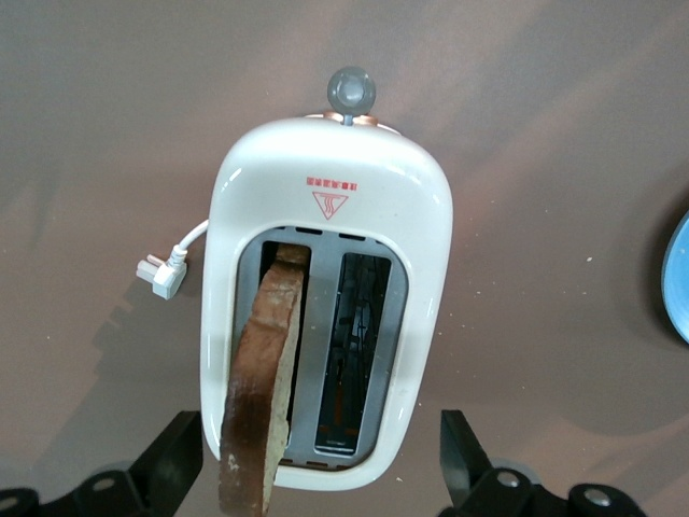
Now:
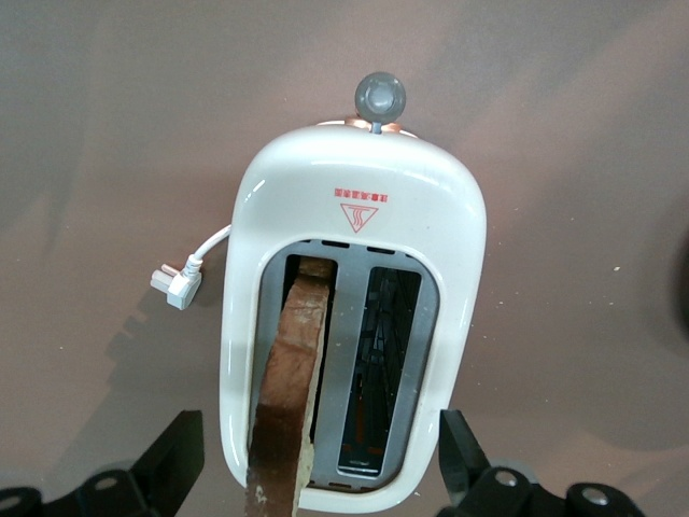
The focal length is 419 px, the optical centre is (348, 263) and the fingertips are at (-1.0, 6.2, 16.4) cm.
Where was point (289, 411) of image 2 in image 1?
[259, 384]
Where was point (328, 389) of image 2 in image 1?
[305, 370]
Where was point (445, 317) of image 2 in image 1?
[414, 301]
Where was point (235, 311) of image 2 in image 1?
[213, 295]
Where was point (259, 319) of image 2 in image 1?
[237, 303]
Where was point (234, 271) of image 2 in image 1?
[212, 257]
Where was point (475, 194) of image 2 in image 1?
[441, 184]
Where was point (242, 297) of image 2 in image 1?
[220, 281]
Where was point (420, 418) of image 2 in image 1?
[392, 398]
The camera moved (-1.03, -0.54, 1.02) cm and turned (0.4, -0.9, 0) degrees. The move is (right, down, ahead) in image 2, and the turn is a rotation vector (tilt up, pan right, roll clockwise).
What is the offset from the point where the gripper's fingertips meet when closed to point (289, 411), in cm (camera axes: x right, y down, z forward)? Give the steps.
In image 1: (259, 384)
Lens distortion: small
Corrected for the turn = (259, 384) rotated by (-0.4, 0.9, 0) degrees = (266, 387)
Disparity in y = 387 − 411 = -24 px
Pixels from centre = 387 − 263 = 124 px
Depth = (focal length × move down − pixels from centre × move ahead) / disparity = (419 × (-0.54) − 124 × 1.02) / (-24) = (-226.26 − 126.48) / (-24) = -352.74 / (-24) = 14.7 cm
Right of the camera = (x − centre x) × depth / focal length = (289 − 348) × 14.7 / 419 = -2.1 cm
Down from the camera = (y − centre y) × depth / focal length = (411 − 263) × 14.7 / 419 = 5.2 cm
Offset = (right, down, depth) − fingertips = (-2.1, 5.2, 14.7) − (-1.0, 6.2, 16.4) = (-1.1, -1.0, -1.7) cm
Between the fingers? maybe
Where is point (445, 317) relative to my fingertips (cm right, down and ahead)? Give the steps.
In image 1: (414, 301)
Lens distortion: small
Corrected for the turn = (414, 301) rotated by (-0.4, 0.9, 0) degrees = (421, 304)
Disparity in x = 421 − 445 = -24 px
Pixels from centre = 421 − 348 = 73 px
Depth = (focal length × move right − pixels from centre × move ahead) / disparity = (419 × (-1.03) − 73 × 1.02) / (-24) = (-431.57 − 74.46) / (-24) = -506.03 / (-24) = 21.1 cm
Right of the camera = (x − centre x) × depth / focal length = (445 − 348) × 21.1 / 419 = 4.9 cm
Down from the camera = (y − centre y) × depth / focal length = (317 − 263) × 21.1 / 419 = 2.7 cm
Offset = (right, down, depth) − fingertips = (4.9, 2.7, 21.1) − (-1.0, 6.2, 16.4) = (5.9, -3.5, 4.7) cm
Between the fingers? no
